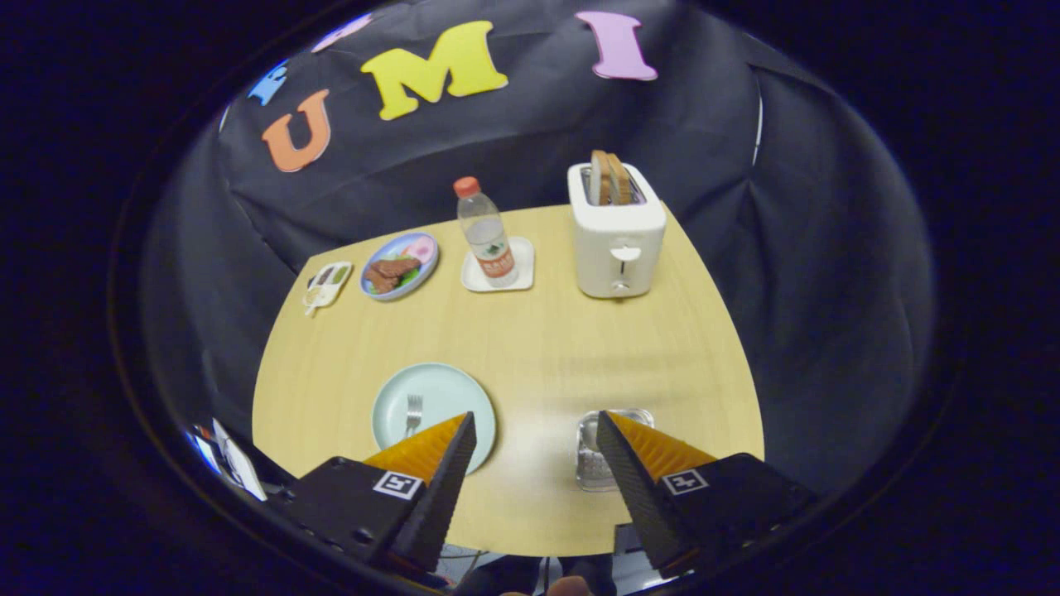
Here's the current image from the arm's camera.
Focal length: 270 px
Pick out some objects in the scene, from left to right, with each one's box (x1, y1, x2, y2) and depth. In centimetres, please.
1. light blue plate: [371, 363, 496, 473]; 35.4 cm
2. brown meat piece: [371, 258, 421, 277]; 50.8 cm
3. silver fork: [405, 394, 423, 438]; 34.7 cm
4. plastic water bottle: [454, 176, 518, 287]; 34.1 cm
5. white square plate: [461, 237, 534, 292]; 49.8 cm
6. white toaster: [567, 163, 666, 298]; 32.0 cm
7. bread slice: [587, 150, 611, 205]; 34.0 cm
8. bread slice: [606, 153, 632, 205]; 32.7 cm

